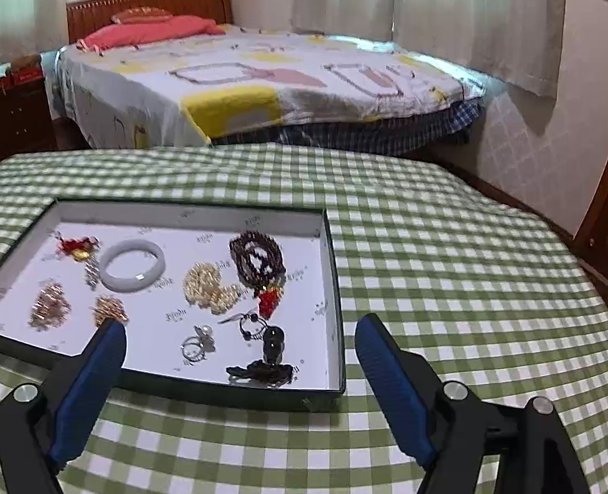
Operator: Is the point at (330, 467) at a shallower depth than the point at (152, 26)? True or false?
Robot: true
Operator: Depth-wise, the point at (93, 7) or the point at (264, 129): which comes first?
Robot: The point at (264, 129) is nearer the lens.
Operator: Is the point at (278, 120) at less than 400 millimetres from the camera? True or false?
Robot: false
